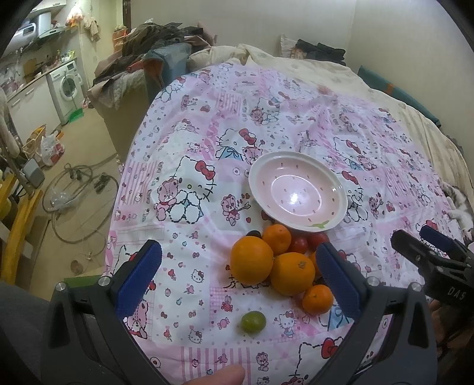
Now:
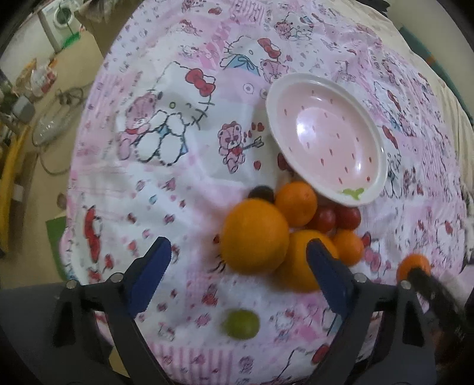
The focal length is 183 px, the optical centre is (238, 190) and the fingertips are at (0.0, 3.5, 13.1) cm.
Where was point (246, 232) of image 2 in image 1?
[244, 252]
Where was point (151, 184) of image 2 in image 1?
[182, 235]
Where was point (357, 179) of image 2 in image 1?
[323, 215]
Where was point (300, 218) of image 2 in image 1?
[278, 245]
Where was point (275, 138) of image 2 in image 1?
[258, 201]
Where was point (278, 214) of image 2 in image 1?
[264, 243]
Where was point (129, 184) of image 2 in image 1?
[167, 235]
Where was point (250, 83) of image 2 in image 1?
[237, 168]
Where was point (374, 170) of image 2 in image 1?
[337, 205]
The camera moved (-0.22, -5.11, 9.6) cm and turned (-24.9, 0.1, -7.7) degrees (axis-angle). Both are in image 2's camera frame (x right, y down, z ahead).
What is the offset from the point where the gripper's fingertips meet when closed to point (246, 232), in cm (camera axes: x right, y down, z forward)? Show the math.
In image 1: (244, 252)
Lens distortion: small
Corrected for the turn = (244, 252) rotated by (24.9, -0.1, 7.7) degrees = (241, 171)
Shift in y = 171 - 232 = -61 px
Pixels from centre = 171 - 190 = -19 px
Depth = (focal length × move down - pixels from centre × move ahead) / shift = (183 × (-5.11) - (-19) × 9.6) / (-61) = (-935.13 - (-182.4)) / (-61) = -752.73 / (-61) = 12.3 cm
Right of the camera = (x - centre x) × depth / focal length = (246 - 238) × 12.3 / 183 = 0.5 cm
Down from the camera = (y - centre y) × depth / focal length = (232 - 190) × 12.3 / 183 = 2.8 cm
Offset = (right, down, depth) - fingertips = (0.5, 2.8, 12.3) - (0.0, 3.5, 13.1) = (0.5, -0.7, -0.8) cm
Is that point where the fingertips would close? yes
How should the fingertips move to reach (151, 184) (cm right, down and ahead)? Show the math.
In image 1: (182, 235)
Lens distortion: too large to triangulate
Depth ≈ 15.3 cm
Right of the camera ≈ -7.9 cm
Down from the camera ≈ -0.5 cm
Offset = (right, down, depth) - fingertips = (-7.9, -0.5, 15.3) - (0.0, 3.5, 13.1) = (-7.9, -4.0, 2.2) cm
Is that point where the fingertips would close? no
